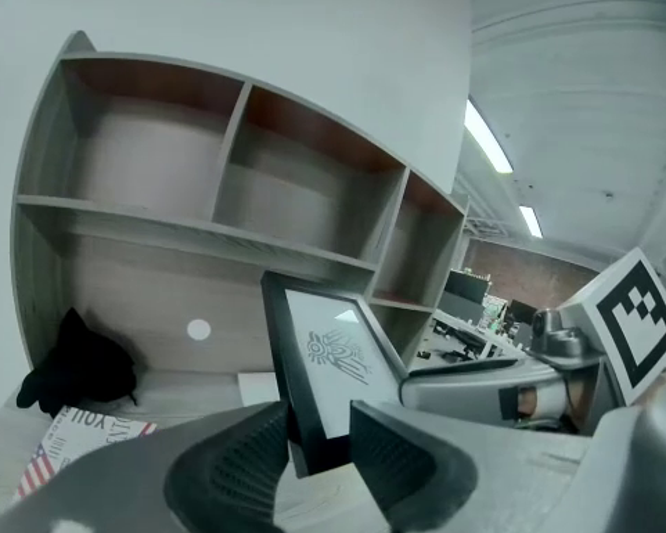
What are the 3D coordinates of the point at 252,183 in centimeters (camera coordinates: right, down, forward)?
(-15.1, -16.3, 37.8)

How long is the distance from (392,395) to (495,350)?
7.947 ft

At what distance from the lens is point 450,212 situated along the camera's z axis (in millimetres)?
537

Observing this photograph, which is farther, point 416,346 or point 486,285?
point 486,285

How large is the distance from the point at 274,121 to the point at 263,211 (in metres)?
0.17

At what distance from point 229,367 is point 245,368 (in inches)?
1.62

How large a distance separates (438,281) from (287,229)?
1.394 feet

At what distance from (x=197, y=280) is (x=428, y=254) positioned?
23.35 inches

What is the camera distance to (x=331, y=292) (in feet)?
0.52

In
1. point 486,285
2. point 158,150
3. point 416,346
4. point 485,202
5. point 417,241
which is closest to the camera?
point 158,150

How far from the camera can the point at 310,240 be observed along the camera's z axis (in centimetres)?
46.2

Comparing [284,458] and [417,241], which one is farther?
[417,241]

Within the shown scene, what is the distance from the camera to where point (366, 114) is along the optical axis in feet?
1.55

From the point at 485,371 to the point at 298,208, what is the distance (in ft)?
1.35

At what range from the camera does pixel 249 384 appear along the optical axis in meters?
0.40

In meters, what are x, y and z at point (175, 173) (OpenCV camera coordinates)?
(-0.273, -0.175, 0.305)

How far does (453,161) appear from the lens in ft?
2.17

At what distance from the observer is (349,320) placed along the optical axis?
14.8 cm

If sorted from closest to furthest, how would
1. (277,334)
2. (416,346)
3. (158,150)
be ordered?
(277,334), (158,150), (416,346)

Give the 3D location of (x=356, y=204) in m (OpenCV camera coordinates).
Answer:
(0.057, -0.151, 0.502)

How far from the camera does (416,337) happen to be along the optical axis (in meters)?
0.57

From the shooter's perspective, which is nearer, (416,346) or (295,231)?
(295,231)

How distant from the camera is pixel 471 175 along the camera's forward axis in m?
3.34
